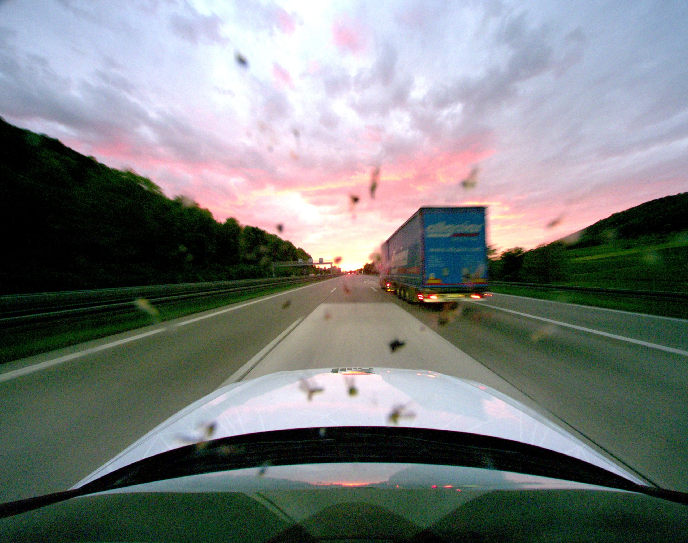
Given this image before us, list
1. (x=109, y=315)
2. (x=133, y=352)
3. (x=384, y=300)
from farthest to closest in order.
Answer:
(x=384, y=300), (x=109, y=315), (x=133, y=352)

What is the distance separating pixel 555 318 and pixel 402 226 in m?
7.67

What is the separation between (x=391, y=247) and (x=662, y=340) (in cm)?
1315

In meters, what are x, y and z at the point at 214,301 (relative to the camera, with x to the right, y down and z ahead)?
(-6.75, 1.57, 12.92)

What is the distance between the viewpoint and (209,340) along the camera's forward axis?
590 cm

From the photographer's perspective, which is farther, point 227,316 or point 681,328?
point 227,316

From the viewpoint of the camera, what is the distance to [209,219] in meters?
68.3

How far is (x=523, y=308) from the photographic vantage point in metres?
9.91

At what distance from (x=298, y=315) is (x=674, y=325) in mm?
10554

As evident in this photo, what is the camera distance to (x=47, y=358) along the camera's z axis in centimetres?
477

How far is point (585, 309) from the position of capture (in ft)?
31.5

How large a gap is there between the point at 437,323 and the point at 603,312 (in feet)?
20.6

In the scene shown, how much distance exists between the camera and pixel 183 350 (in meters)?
5.11

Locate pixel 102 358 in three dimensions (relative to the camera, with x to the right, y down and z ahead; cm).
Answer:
(-446, 157, 466)

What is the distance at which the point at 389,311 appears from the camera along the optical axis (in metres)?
9.74

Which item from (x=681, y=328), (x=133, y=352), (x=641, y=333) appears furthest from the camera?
(x=681, y=328)

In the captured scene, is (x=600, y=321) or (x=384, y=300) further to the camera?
(x=384, y=300)

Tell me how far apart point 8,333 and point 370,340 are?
7.67 meters

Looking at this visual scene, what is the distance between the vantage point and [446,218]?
8.68 metres

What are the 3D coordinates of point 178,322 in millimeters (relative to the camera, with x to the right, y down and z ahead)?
(-5470, 1651, 8254)

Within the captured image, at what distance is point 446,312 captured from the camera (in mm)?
9198

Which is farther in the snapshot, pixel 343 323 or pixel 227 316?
pixel 227 316

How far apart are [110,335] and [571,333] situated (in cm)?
1130
